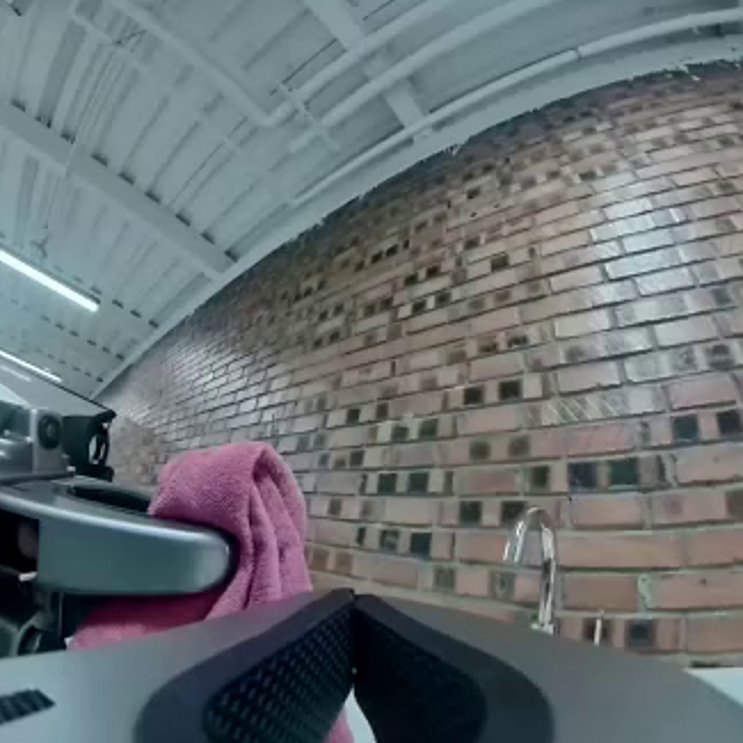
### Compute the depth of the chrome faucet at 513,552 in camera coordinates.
36.0cm

